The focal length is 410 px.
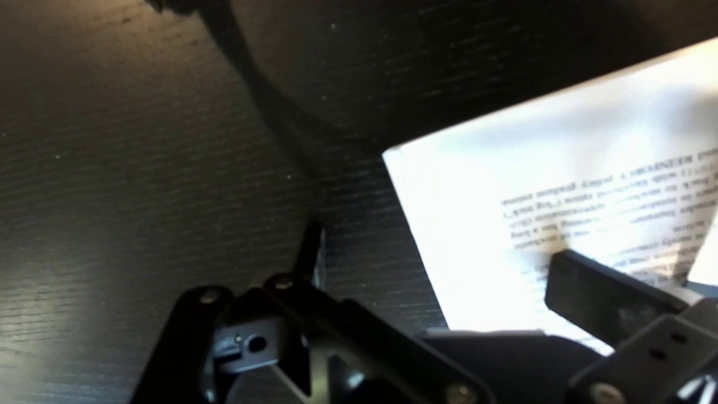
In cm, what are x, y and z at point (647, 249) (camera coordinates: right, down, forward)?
(9.6, 1.5, 13.8)

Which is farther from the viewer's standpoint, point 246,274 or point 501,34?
point 246,274

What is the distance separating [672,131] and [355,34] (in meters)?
0.100

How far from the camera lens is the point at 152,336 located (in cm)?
19.7

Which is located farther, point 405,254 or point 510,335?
point 405,254

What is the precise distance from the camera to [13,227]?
18.5cm

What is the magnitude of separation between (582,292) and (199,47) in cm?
15.0

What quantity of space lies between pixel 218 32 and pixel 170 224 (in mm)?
80

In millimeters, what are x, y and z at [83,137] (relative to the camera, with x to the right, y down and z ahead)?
(-108, -25, 160)

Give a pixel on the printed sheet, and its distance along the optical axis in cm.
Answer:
(476, 224), 14.4 cm

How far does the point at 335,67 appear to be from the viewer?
0.132 m

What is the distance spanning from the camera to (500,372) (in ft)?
0.281

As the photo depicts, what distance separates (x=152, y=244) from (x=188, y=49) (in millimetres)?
84

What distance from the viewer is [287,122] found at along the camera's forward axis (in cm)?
14.2

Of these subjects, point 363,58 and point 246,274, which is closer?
point 363,58

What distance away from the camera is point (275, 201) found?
0.155 metres

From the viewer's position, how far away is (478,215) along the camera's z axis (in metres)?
0.143

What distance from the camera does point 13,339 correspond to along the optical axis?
0.713 feet
